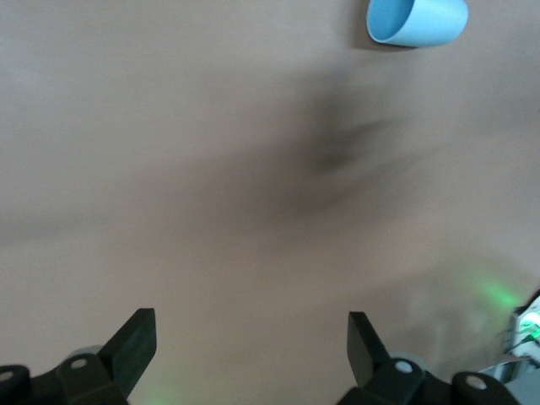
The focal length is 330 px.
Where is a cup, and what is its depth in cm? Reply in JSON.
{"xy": [417, 21], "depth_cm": 38.3}
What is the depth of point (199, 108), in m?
0.398
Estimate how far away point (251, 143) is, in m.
0.436
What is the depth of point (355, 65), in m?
0.440
